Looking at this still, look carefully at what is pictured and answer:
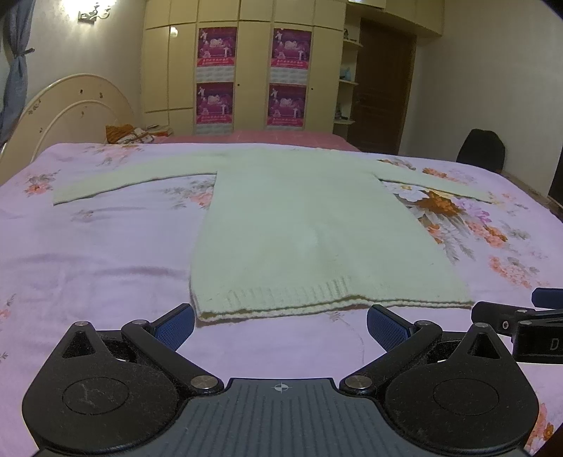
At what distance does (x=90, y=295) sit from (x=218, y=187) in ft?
0.947

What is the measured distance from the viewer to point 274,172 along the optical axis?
529 mm

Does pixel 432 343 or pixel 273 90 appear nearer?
pixel 432 343

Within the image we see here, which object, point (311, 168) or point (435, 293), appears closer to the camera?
point (435, 293)

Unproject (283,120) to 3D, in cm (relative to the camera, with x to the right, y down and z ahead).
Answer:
(1.2, -131.9, 258.7)

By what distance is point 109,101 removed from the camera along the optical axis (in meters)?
1.514

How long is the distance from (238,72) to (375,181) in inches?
94.54

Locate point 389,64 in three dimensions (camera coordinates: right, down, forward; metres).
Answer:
(1.389, -2.338, 2.620)

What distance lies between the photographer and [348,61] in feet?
8.352

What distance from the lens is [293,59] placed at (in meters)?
2.191

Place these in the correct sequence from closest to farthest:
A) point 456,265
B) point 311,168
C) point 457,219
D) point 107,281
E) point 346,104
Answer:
point 107,281
point 456,265
point 457,219
point 311,168
point 346,104

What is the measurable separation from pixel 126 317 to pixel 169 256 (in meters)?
0.100

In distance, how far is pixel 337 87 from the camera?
2409 millimetres

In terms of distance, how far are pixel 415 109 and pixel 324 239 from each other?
362.8cm

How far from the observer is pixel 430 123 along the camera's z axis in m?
2.709

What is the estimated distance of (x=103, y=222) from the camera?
342mm

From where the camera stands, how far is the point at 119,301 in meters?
0.236

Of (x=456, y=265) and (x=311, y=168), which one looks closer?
(x=456, y=265)

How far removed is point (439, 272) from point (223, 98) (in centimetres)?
269.4

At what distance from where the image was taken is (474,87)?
6.047 feet

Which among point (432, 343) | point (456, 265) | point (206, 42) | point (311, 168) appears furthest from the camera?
point (206, 42)

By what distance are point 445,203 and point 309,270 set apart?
41.1 cm

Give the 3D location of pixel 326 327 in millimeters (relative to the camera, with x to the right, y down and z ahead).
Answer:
(42, 79, 243)
